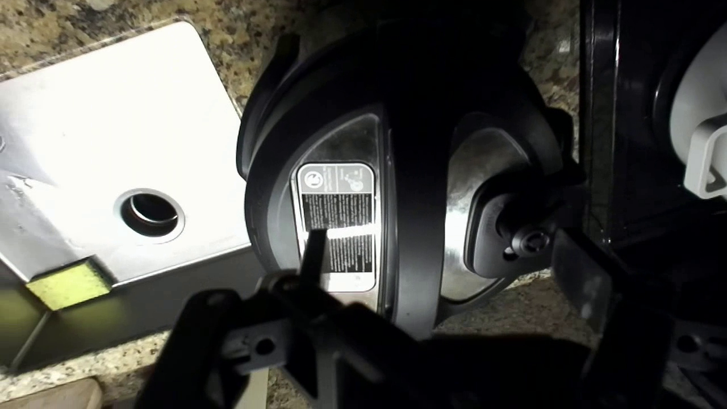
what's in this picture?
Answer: A top-down wrist-cam view of a black and silver appliance with a printed label, sitting on a speckled countertop next to a metal sink with a yellow sponge in it.
Between the surface at (258, 324) and the spot located at (533, 241), how much farther out is the latter, in cm? Return JSON.
Answer: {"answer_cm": 13.9}
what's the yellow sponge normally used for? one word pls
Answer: Cleaning
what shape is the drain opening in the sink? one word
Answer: Round
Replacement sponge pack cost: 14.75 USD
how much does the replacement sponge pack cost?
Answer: 14.75 USD
Could you tell me how far apart the surface at (258, 324) and the spot located at (533, 241) really are, in cm? Return JSON.
Answer: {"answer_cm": 19.0}
